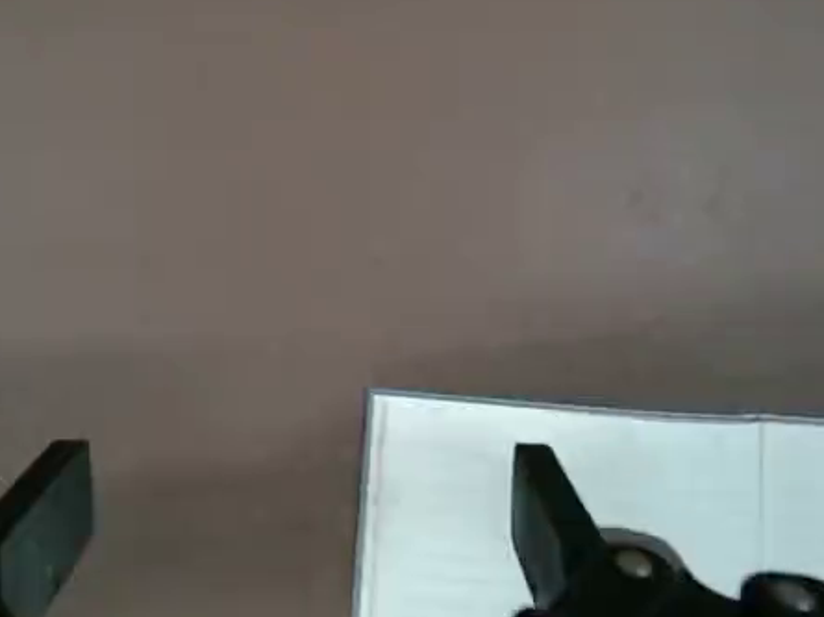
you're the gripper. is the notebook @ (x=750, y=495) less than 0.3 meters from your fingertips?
yep
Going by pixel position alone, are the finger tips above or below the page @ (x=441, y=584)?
above
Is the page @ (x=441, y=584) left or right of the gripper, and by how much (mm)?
right 42 millimeters
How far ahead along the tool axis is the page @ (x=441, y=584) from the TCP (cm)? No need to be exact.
9 centimeters
